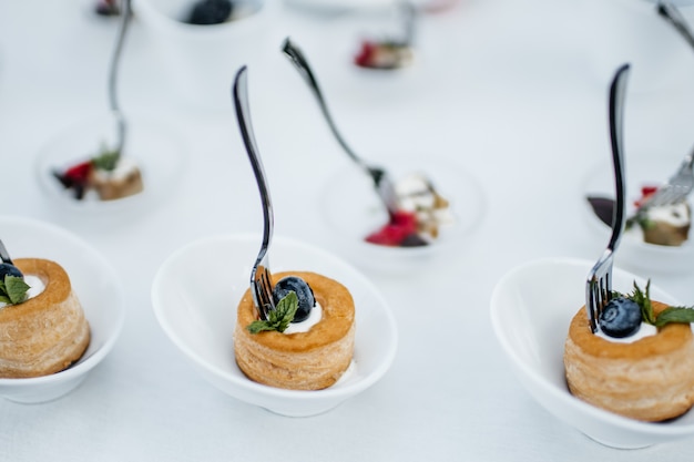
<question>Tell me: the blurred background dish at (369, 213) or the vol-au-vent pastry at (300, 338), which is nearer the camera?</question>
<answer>vol-au-vent pastry</answer>
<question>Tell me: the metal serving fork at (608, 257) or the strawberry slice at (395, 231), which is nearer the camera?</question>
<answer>metal serving fork</answer>
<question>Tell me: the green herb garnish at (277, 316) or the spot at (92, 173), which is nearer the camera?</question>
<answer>green herb garnish at (277, 316)</answer>
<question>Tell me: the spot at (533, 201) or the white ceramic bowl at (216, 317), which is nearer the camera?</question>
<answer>white ceramic bowl at (216, 317)</answer>
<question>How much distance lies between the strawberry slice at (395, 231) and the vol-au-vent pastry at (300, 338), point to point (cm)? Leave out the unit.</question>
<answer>11.3</answer>
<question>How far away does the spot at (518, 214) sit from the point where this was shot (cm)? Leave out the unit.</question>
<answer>53.9</answer>
